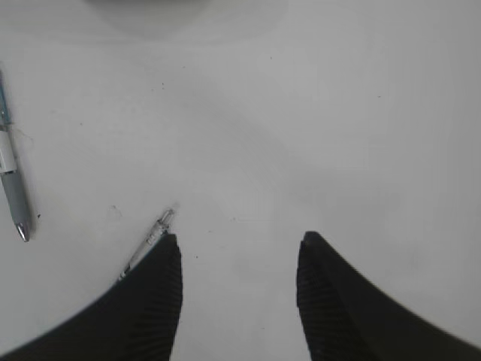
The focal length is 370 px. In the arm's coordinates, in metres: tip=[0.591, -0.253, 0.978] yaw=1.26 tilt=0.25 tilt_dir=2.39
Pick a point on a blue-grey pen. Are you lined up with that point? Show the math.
Blue-grey pen: at (12, 182)
Spot straight below the gripper: (209, 151)
Gap right in the picture ≈ -0.148 m
Gap up in the picture ≈ -0.019 m
Picture right, in the arm's axes = (cos(yaw), sin(yaw)) = (cos(1.26), sin(1.26)) = (0.306, 0.952)
Picture up, in the arm's axes = (-sin(yaw), cos(yaw)) = (-0.952, 0.306)
Move = gap right × picture right + gap up × picture up = -0.148 × (0.306, 0.952) + (-0.019) × (-0.952, 0.306) = (-0.027, -0.147) m
New position = tip + move = (0.591, -0.253) + (-0.027, -0.147) = (0.564, -0.400) m
Distance to move = √((-0.027)² + (-0.147)²) = 0.149 m
Lined up (within 0.02 m)? 0.149 ≥ 0.02, so no
